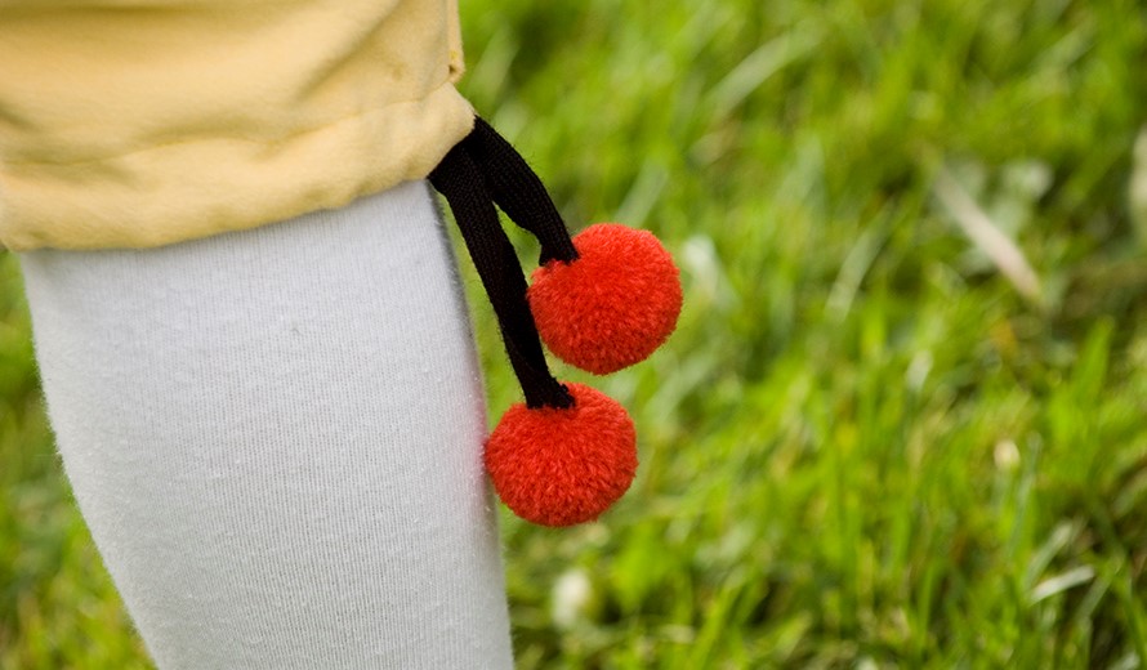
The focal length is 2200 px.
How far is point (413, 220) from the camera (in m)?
0.507
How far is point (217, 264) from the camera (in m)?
0.482
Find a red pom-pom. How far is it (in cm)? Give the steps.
Pixel: (563, 459)
Opposite edges: (492, 481), (636, 434)
Size in the image = sqrt((636 - 492)^2 + (481 - 434)^2) = 151 px
Physical size: about 3.5 cm
Distance from the camera = focal length * physical size / size in the image = 2200 * 3.5 / 151 = 51.0 cm
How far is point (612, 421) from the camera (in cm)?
51.9
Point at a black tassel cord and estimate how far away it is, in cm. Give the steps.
Pixel: (494, 250)
Opposite edges: (476, 119), (548, 405)
Size in the image = sqrt((548 - 476)^2 + (405 - 119)^2) = 295 px
Physical size: about 6.9 cm
Distance from the camera = focal length * physical size / size in the image = 2200 * 6.9 / 295 = 51.5 cm
